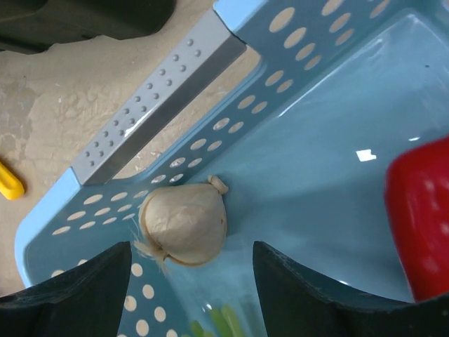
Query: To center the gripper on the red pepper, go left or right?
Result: right
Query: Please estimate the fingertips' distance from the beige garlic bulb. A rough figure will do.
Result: 0.01 metres
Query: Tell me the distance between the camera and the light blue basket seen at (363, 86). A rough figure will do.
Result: 0.14 metres
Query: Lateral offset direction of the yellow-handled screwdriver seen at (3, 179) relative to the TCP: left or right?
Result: left
